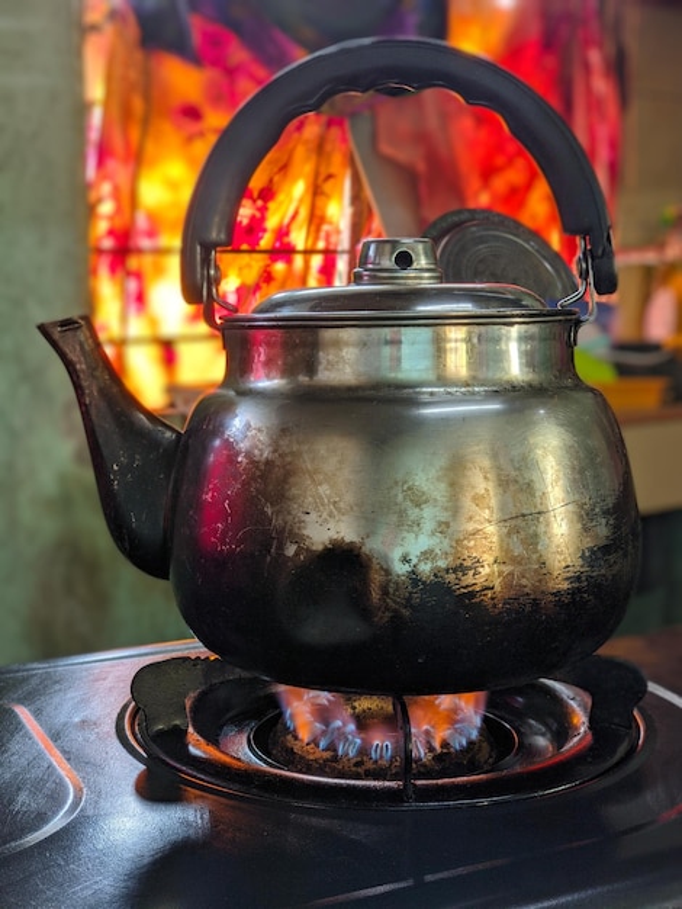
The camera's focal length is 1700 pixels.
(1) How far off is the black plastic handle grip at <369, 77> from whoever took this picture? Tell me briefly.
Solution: 80.6 centimetres from the camera.
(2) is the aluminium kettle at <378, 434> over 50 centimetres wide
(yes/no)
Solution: no
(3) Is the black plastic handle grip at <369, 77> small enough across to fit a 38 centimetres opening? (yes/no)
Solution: yes
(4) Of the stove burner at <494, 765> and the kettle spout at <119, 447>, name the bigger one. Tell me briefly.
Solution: I think the stove burner.
